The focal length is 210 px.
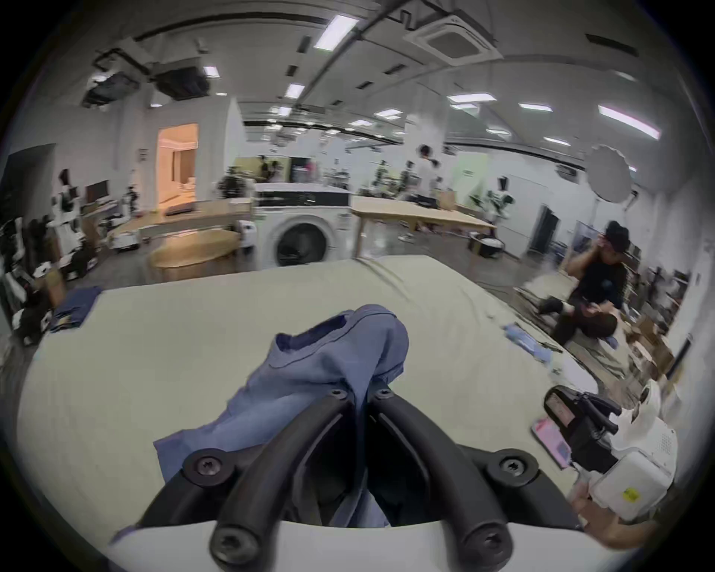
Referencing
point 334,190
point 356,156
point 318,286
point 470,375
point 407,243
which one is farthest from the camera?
point 356,156

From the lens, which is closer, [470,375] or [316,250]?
[470,375]

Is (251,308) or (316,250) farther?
(316,250)

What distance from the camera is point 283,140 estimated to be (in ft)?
19.263

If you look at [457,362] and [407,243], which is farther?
[407,243]

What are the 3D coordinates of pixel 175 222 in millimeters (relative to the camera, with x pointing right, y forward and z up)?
(-1043, 884, 366)

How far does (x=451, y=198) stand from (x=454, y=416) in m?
2.508

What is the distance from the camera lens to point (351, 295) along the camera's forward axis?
0.705 meters

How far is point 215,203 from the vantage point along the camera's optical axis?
3.772 feet

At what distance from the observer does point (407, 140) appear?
5.282 m

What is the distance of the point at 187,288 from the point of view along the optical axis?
0.601 metres

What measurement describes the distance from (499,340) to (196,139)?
6.527 metres

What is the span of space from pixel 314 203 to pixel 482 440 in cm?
126.3

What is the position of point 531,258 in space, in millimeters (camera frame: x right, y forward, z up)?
(3963, 3775, 653)

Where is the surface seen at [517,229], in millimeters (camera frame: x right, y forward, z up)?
(3736, 3961, 1335)

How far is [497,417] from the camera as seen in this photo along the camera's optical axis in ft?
1.132

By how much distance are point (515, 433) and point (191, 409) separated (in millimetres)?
665

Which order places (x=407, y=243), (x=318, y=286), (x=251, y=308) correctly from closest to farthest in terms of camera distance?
(x=251, y=308) < (x=318, y=286) < (x=407, y=243)

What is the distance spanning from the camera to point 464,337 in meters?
0.581

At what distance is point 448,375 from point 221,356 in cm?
53.1

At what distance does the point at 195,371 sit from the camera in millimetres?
348

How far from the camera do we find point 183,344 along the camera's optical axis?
1.304 feet

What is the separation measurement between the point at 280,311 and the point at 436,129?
7.373m
